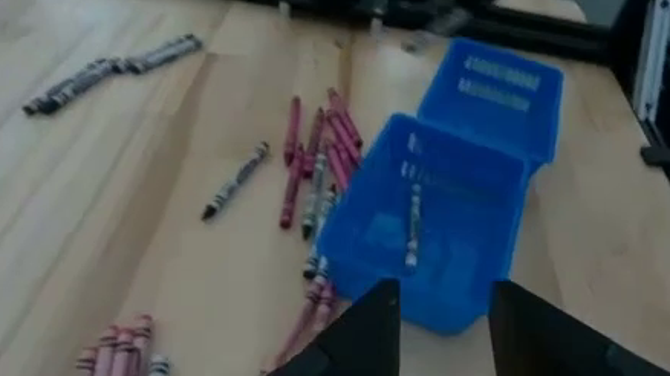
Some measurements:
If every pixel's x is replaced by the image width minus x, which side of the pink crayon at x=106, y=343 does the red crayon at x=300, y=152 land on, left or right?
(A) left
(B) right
A
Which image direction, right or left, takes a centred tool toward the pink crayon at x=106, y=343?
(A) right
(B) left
B
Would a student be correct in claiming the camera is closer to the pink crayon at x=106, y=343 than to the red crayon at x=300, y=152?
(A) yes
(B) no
A
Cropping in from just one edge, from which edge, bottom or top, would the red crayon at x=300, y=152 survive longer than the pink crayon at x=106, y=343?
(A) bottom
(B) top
A
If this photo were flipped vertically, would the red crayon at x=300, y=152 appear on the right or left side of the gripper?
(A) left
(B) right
A
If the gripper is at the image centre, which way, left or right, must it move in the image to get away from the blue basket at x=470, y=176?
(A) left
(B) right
A
